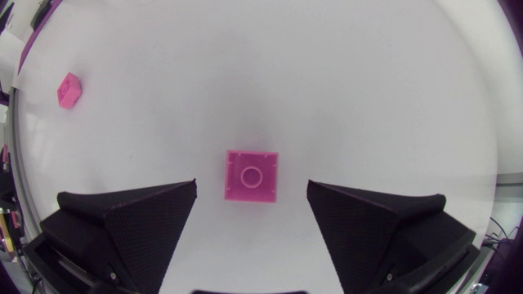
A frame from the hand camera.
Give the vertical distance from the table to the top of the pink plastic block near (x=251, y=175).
About 2.2 centimetres.
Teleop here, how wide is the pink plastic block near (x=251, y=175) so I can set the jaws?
About 3.1 centimetres.
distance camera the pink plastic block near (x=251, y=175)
About 11.3 centimetres.
